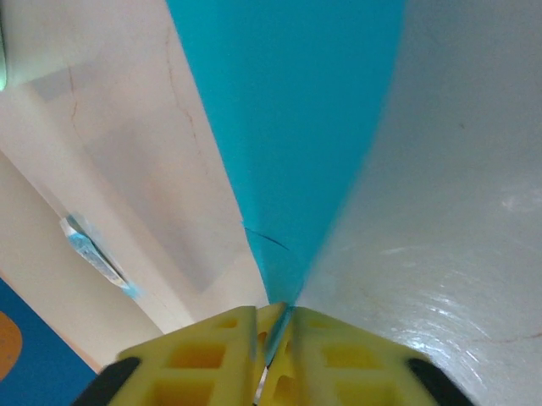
Q1. Which direction along the image's vertical axis must the gripper shift to point at the paper at (x=296, y=111)? Return JSON.
A1. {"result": "up"}

Q2. Is the paper at (x=296, y=111) left or right of the gripper, and by how much, in cm? Return JSON. Count left as positive.
A2. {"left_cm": -0.7}

Q3. What depth would a depth sensor at the camera report for the paper at (x=296, y=111), in cm? Return JSON.
A3. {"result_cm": 11.2}

